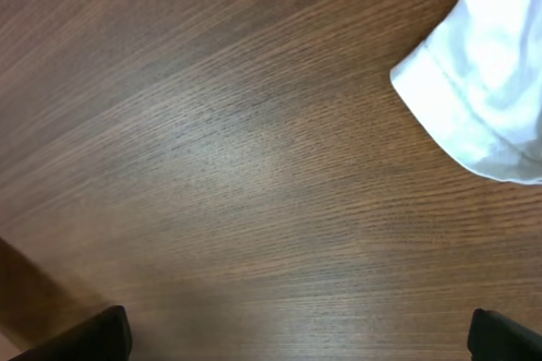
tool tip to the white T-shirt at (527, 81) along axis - 9.3cm
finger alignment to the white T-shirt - Right by 9.8cm / up by 5.2cm
